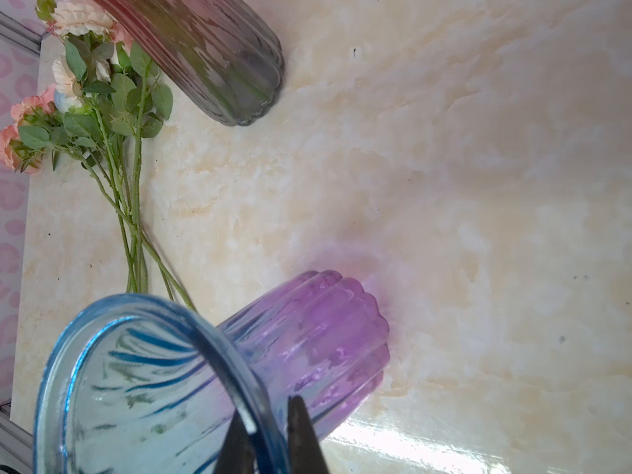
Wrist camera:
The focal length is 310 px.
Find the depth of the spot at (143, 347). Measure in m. Relative to the camera, the spot at (143, 347) sits at a depth of 0.109 m.
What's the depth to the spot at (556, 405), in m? From where the picture was taken, the spot at (556, 405) is about 0.232 m away.
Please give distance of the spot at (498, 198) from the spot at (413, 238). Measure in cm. The Euclidean distance from the spot at (498, 198) to the spot at (413, 238) measures 6.4 cm.
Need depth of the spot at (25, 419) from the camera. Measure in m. The distance from the camera to the spot at (25, 419) is 0.469 m.
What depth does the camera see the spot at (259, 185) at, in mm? The distance between the lens and the spot at (259, 185) is 329 mm.
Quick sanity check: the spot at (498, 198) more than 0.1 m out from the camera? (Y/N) Y.
